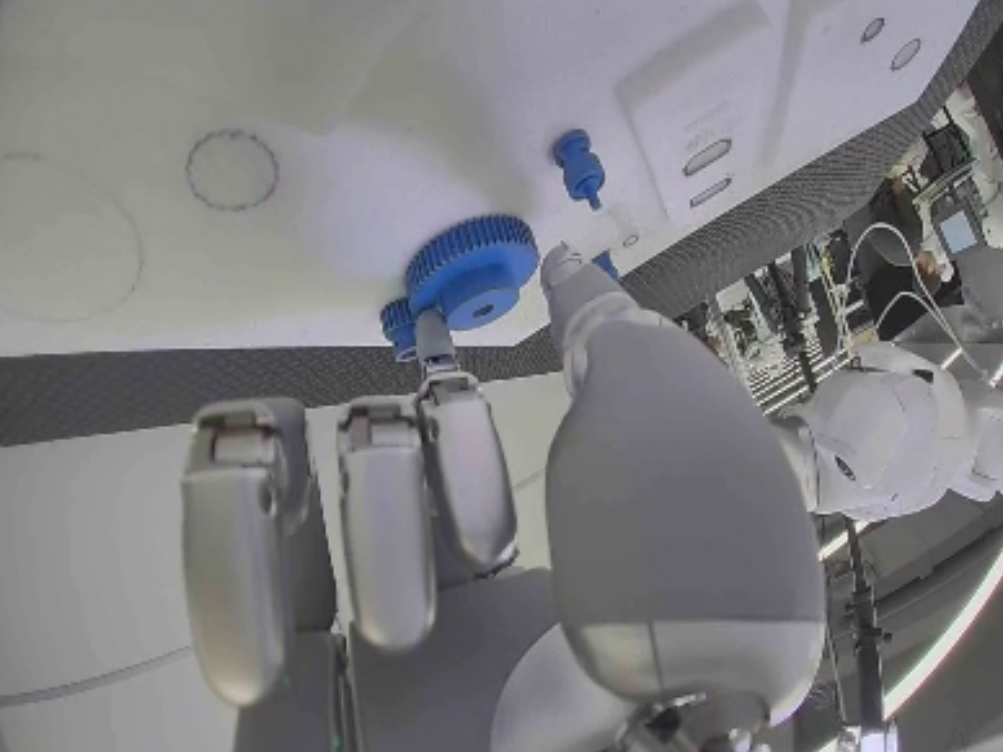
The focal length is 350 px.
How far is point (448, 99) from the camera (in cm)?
7.8
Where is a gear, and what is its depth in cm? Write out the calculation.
Position in the image: (469, 267)
Edges: (413, 303), (533, 243)
Size in the image = √((533 - 413)² + (303 - 243)²) = 134 px
Real size ≈ 5.5 cm
Depth = focal length · real size / size in the image = 350 · 5.5 / 134 = 14.4 cm
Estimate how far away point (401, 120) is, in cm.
7.7
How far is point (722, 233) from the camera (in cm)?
27.5
